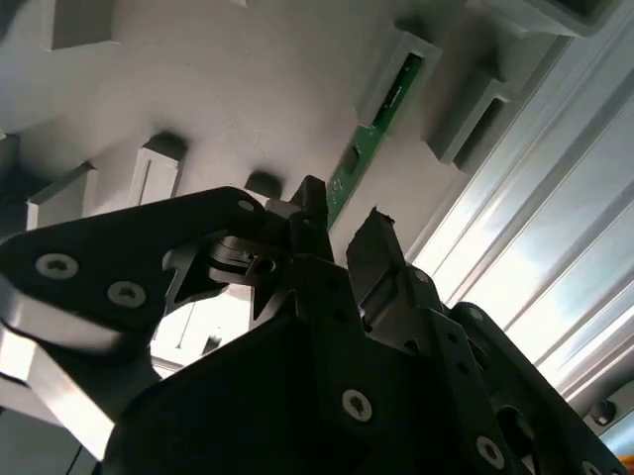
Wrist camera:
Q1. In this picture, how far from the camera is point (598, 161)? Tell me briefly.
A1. About 7.2 inches.

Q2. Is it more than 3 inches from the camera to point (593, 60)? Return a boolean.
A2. true

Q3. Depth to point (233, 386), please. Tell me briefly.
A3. Close to 2.6 inches.

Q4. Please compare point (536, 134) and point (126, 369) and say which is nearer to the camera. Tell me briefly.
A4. Point (126, 369), I think.

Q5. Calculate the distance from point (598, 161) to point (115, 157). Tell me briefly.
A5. About 8.9 inches.

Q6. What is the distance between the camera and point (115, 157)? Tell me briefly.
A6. It's roughly 7.2 inches from the lens.

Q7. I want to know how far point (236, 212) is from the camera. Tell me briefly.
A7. 4.3 inches from the camera.

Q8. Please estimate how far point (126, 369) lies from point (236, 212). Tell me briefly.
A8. I'd say 2.0 inches.

